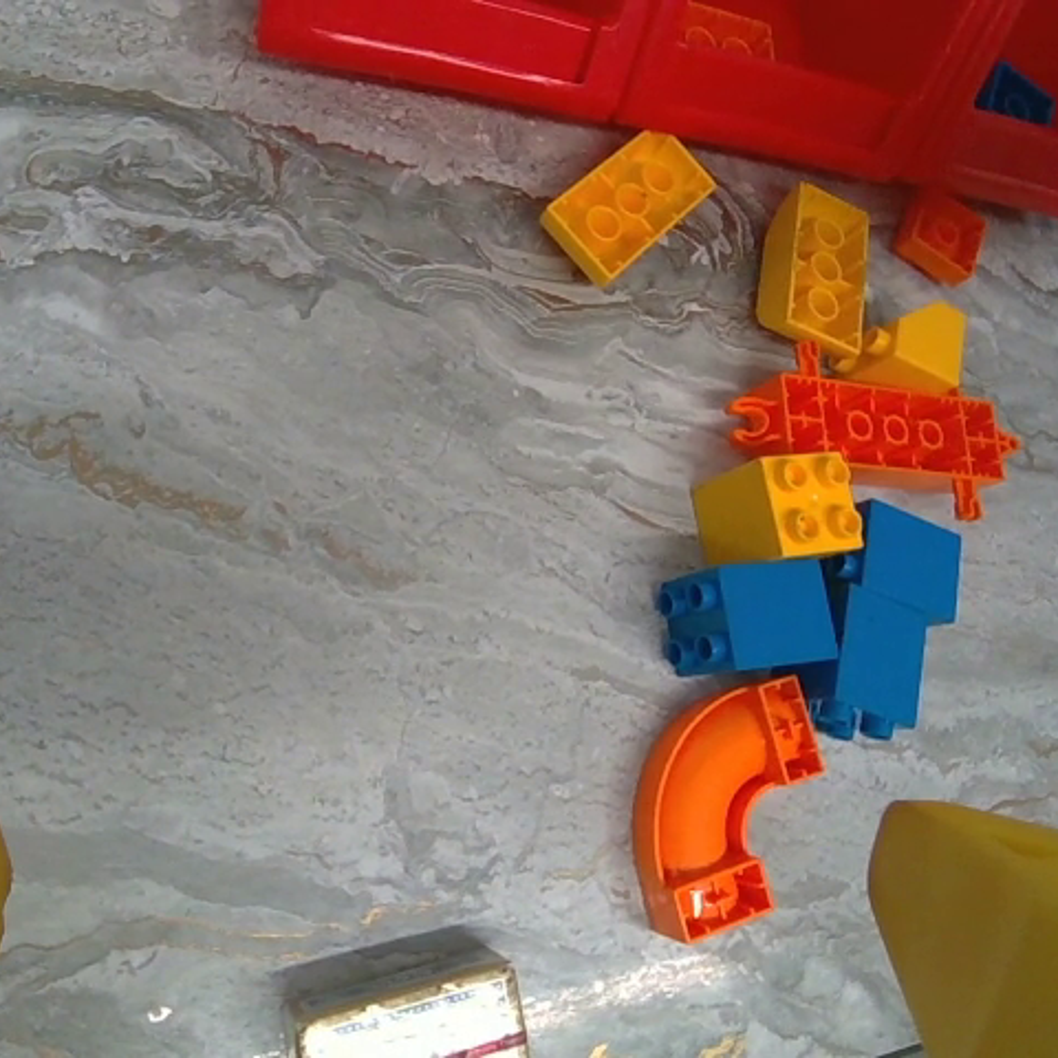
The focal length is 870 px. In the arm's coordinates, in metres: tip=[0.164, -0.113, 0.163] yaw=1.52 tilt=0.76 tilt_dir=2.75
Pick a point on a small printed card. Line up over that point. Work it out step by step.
Small printed card: pixel (408, 1010)
Where the gripper would land: (261, 798)
Gap right in the image ~ 0.038 m
Gap up in the image ~ -0.052 m
Image right, in the arm's axes = (cos(yaw), sin(yaw)) = (cos(1.52), sin(1.52)) = (0.051, 0.999)
Image up, in the arm's axes = (-sin(yaw), cos(yaw)) = (-0.999, 0.051)
Move = gap right * image right + gap up * image up = 0.038 * (0.051, 0.999) + (-0.052) * (-0.999, 0.051) = (0.054, 0.035) m
New position = tip + move = (0.164, -0.113) + (0.054, 0.035) = (0.218, -0.078) m
Length of the move = sqrt(0.054**2 + 0.035**2) = 0.064 m
Lined up before the move (within 0.02 m)? 0.064 >= 0.02, so no
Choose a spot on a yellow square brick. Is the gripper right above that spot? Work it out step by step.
Yellow square brick: pixel (781, 508)
Where the gripper would land: (261, 798)
Gap right in the image ~ 0.149 m
Gap up in the image ~ 0.084 m
Image right, in the arm's axes = (cos(yaw), sin(yaw)) = (cos(1.52), sin(1.52)) = (0.051, 0.999)
Image up, in the arm's axes = (-sin(yaw), cos(yaw)) = (-0.999, 0.051)
Move = gap right * image right + gap up * image up = 0.149 * (0.051, 0.999) + 0.084 * (-0.999, 0.051) = (-0.076, 0.153) m
New position = tip + move = (0.164, -0.113) + (-0.076, 0.153) = (0.088, 0.040) m
Length of the move = sqrt((-0.076)**2 + 0.153**2) = 0.171 m
Lined up (within 0.02 m)? 0.171 >= 0.02, so no
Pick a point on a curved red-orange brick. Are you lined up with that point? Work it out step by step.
Curved red-orange brick: pixel (713, 805)
Where the gripper would land: (261, 798)
Gap right in the image ~ 0.136 m
Gap up in the image ~ -0.004 m
Image right, in the arm's axes = (cos(yaw), sin(yaw)) = (cos(1.52), sin(1.52)) = (0.051, 0.999)
Image up, in the arm's axes = (-sin(yaw), cos(yaw)) = (-0.999, 0.051)
Move = gap right * image right + gap up * image up = 0.136 * (0.051, 0.999) + (-0.004) * (-0.999, 0.051) = (0.011, 0.136) m
New position = tip + move = (0.164, -0.113) + (0.011, 0.136) = (0.175, 0.023) m
Length of the move = sqrt(0.011**2 + 0.136**2) = 0.136 m
Lined up (within 0.02 m)? 0.136 >= 0.02, so no
